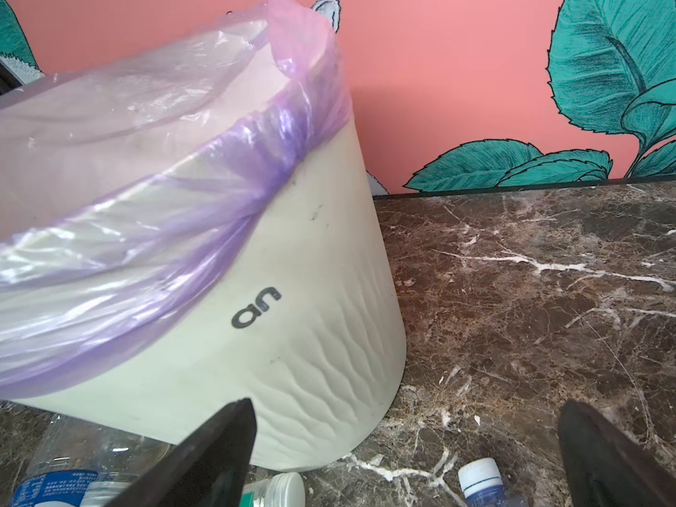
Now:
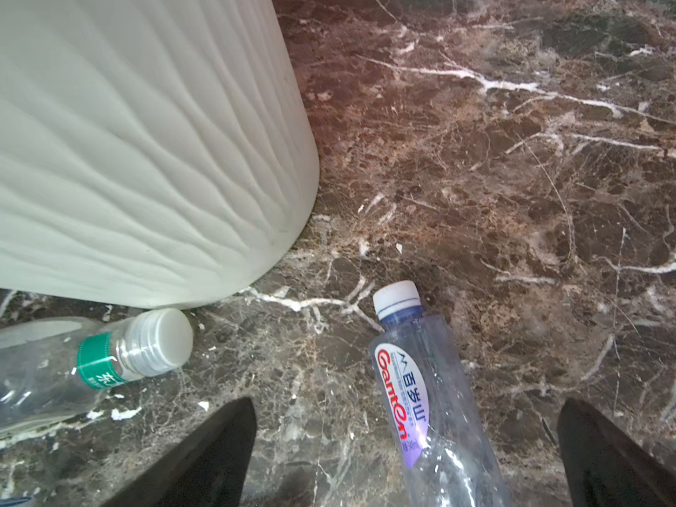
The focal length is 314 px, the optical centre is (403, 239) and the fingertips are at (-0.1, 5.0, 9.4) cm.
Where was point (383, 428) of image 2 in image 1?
out of view
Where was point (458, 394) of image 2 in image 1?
out of view
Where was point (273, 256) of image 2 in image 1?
[371, 425]
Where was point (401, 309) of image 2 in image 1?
[485, 488]
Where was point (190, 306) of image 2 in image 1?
[305, 470]
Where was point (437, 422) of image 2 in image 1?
out of view
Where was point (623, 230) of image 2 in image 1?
out of view
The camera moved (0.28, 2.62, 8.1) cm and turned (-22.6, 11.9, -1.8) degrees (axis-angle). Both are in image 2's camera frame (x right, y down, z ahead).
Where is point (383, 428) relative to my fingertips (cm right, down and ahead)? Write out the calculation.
Match in image 1: out of view, so can't triangulate
Estimated depth ≈ 22.3 cm
Right of the camera ≈ -1.5 cm
Down from the camera ≈ 12.5 cm
Offset = (right, down, depth) - fingertips = (-1.5, 12.5, 22.3) - (-0.1, 5.0, 9.4) = (-1.4, 7.5, 12.9) cm
Between the fingers? no
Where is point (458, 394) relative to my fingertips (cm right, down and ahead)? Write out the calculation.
Match in image 1: out of view, so can't triangulate
Estimated depth ≈ 18.4 cm
Right of the camera ≈ 3.2 cm
Down from the camera ≈ 8.5 cm
Offset = (right, down, depth) - fingertips = (3.2, 8.5, 18.4) - (-0.1, 5.0, 9.4) = (3.3, 3.5, 9.0) cm
Between the fingers? no
